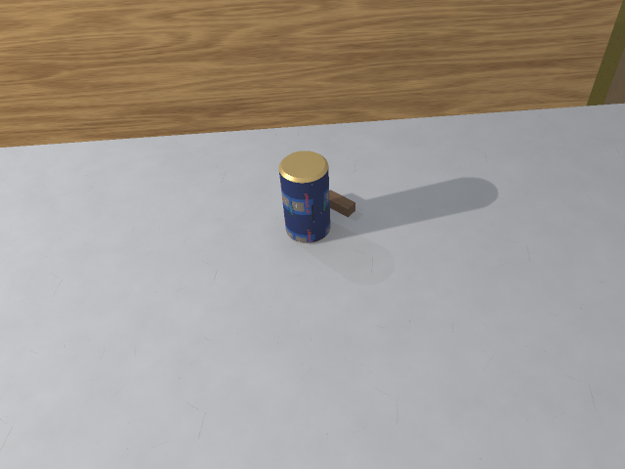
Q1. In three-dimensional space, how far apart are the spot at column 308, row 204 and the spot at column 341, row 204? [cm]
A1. Approximately 10.0 centimeters.

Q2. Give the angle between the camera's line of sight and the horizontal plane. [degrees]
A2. Approximately 45 degrees.

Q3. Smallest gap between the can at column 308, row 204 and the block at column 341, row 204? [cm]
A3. Approximately 2.2 centimeters.

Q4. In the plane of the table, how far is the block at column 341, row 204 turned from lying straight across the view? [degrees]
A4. Approximately 40 degrees.

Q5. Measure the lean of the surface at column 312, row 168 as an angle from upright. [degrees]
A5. Approximately 90 degrees.

